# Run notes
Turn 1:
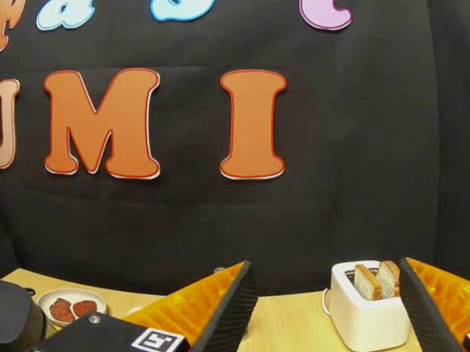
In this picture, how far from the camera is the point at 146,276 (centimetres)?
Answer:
Approx. 81.6 cm.
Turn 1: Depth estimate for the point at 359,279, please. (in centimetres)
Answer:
Approx. 50.9 cm.
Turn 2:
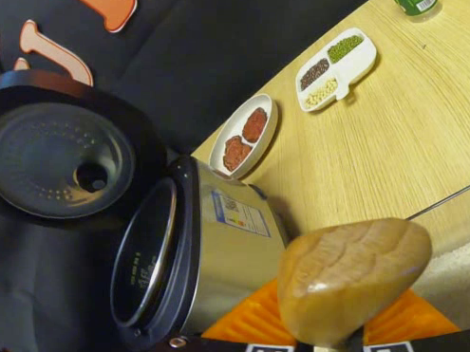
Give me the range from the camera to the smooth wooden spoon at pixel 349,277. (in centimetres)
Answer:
Approx. 7.1 cm.
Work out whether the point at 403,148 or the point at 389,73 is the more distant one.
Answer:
The point at 389,73.
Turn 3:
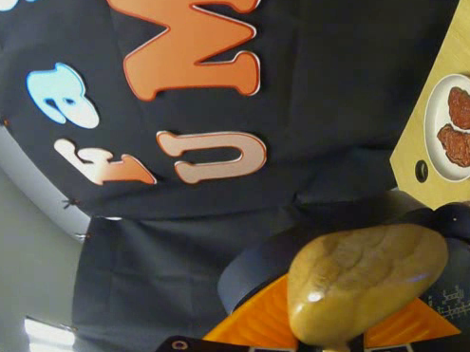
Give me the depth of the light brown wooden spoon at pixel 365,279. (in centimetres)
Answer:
Approx. 7.6 cm.
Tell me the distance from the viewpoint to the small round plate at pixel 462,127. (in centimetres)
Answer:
Approx. 41.2 cm.
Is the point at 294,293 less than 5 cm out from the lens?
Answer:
No.
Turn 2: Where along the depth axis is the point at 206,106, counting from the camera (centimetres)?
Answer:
Approx. 79.2 cm.
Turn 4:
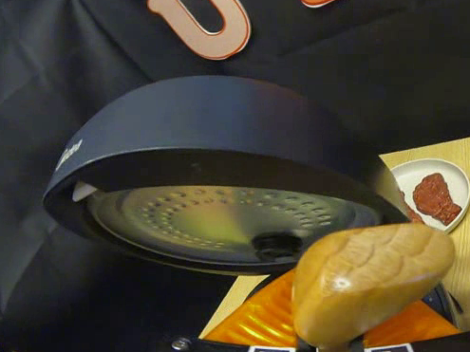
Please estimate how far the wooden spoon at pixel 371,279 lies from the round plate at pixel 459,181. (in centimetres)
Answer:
Approx. 47.0 cm.
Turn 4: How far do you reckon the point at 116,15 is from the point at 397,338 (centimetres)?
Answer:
Approx. 83.5 cm.
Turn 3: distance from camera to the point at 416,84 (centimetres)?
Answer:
Approx. 56.9 cm.
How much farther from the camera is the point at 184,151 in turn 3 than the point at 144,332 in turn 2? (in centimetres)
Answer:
57.1 cm.
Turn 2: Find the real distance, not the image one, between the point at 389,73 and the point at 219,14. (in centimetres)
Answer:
Approx. 42.0 cm.
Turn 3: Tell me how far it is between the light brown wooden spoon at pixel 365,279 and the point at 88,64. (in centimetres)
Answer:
Approx. 71.0 cm.
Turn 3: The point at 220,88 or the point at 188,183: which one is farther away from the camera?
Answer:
The point at 188,183.
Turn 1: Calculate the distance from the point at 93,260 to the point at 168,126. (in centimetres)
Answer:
Approx. 51.0 cm.
